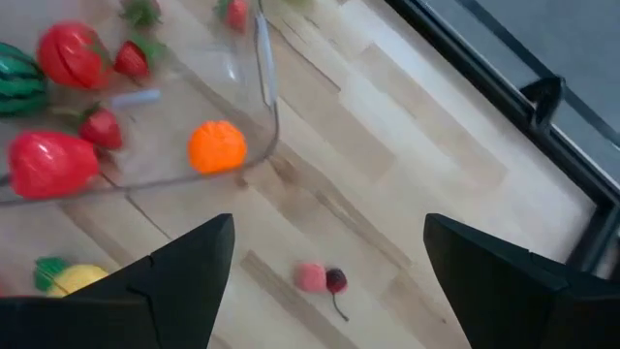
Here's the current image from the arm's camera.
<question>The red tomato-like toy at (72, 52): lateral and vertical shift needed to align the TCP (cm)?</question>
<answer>left by 20.4 cm, up by 5.9 cm</answer>
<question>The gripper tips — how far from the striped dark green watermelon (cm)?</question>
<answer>approx. 29.1 cm</answer>
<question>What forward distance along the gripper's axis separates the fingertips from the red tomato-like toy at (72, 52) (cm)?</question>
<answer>approx. 17.7 cm</answer>
